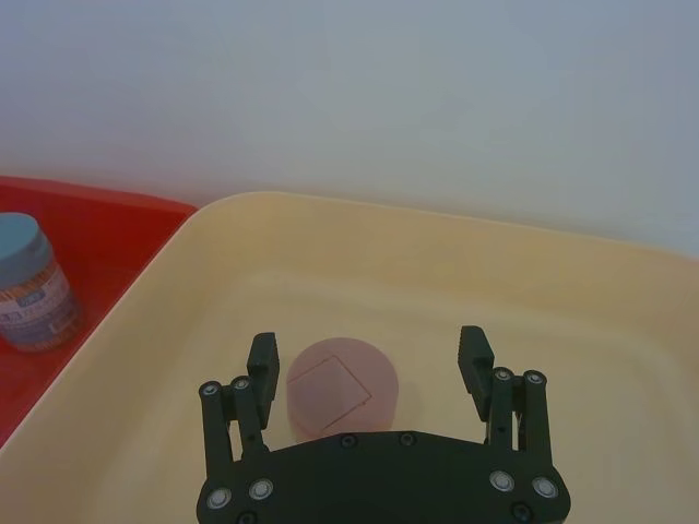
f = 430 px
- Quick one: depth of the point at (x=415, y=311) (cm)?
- About 32.4 centimeters from the camera.
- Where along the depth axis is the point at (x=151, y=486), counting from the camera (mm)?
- Around 227 millimeters.
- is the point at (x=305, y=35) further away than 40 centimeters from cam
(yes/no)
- No
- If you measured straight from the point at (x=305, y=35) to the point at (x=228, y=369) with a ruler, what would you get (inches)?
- 8.4 inches or so.
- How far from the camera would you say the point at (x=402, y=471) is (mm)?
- Its depth is about 103 millimeters.
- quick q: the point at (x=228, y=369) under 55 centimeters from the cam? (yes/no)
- Yes
